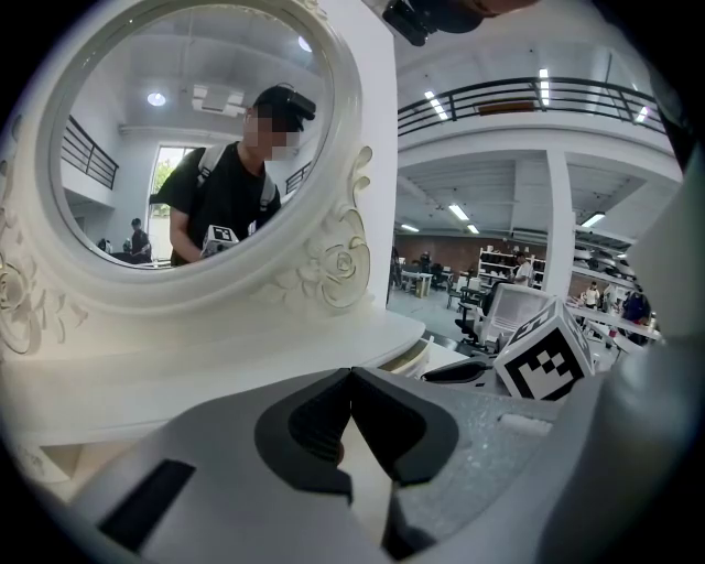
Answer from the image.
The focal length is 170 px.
Prompt: Could you estimate how far pixel [217, 300] is from the camera?
Response: Maybe 16.0 centimeters.

Prompt: distance camera pixel [322, 225]
Response: Approximately 24.1 centimeters.

Prompt: If I'm looking through this camera, how far away is pixel [301, 347]?
Response: Estimated at 19.7 centimeters.

Prompt: Need the farther of pixel [249, 335] and pixel [446, 234] from the camera.
Response: Probably pixel [446, 234].

Prompt: Pixel [314, 136] is how far from the camera?
Response: Around 22.5 centimeters.

